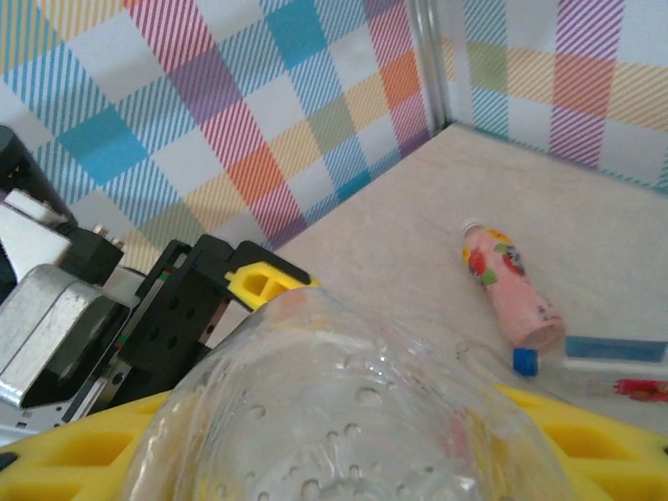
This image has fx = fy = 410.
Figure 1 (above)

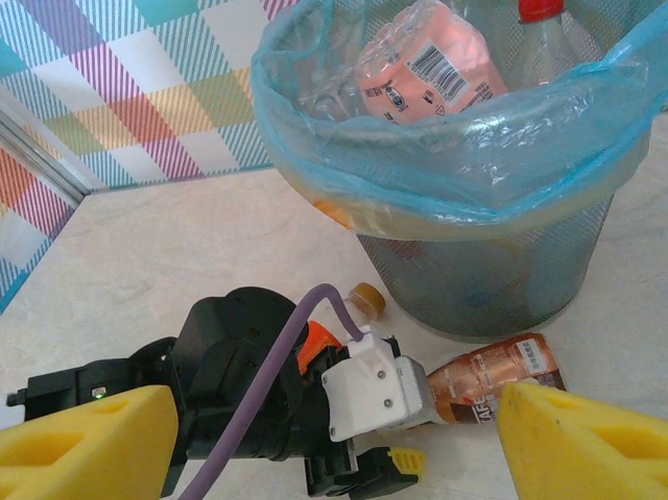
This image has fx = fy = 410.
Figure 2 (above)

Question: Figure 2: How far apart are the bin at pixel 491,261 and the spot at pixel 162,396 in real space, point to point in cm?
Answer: I get 24.7 cm.

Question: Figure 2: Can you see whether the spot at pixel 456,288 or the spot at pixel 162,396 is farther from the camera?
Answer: It's the spot at pixel 456,288.

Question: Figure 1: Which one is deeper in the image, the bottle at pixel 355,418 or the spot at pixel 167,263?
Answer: I think the spot at pixel 167,263.

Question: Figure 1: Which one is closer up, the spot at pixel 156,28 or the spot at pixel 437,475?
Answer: The spot at pixel 437,475 sits closer.

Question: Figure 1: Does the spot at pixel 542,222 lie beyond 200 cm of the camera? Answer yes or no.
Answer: no

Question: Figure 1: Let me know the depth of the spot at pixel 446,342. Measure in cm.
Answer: Approximately 53.1 cm.

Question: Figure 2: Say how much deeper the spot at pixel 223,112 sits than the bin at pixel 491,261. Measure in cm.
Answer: Around 38.3 cm deeper.

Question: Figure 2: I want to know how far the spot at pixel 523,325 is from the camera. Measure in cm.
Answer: It's 38.0 cm away.

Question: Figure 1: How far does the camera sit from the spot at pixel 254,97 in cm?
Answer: About 67.4 cm from the camera.

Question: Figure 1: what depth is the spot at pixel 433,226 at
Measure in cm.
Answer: Approximately 67.7 cm.

